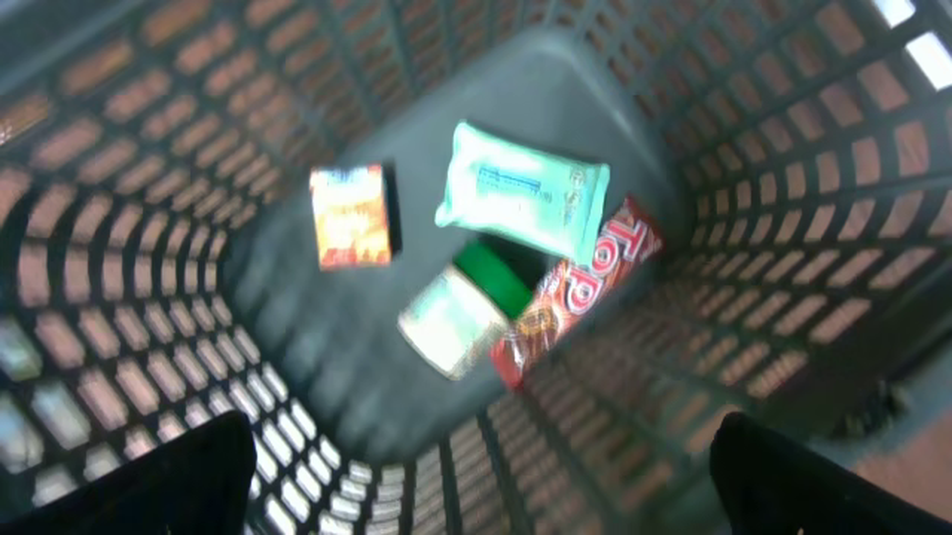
To be level with the red snack bag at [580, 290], the gripper must still advance 27 cm.
The small orange box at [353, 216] is positioned to the gripper's left.
The lateral move that lines the hand up with the pale green wipes pack is 3 cm right.
Taken left-right from the claw, the red snack bag is located 8 cm right.
To be level with the small orange box, the gripper must still advance 27 cm.
